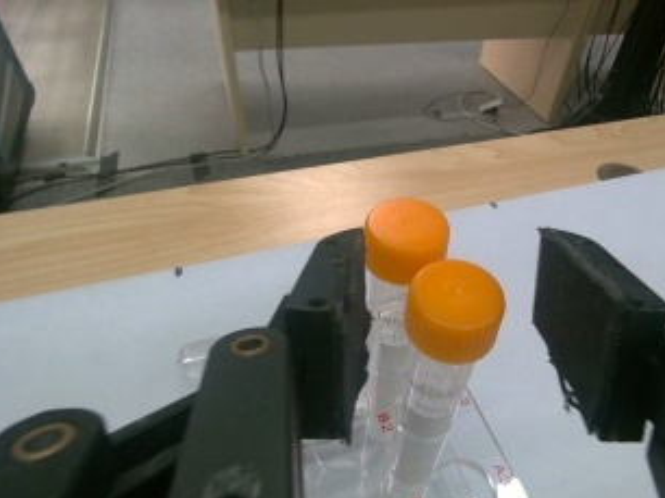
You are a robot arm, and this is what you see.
The real width of the orange cap at <457, 303> is roughly 19 mm.
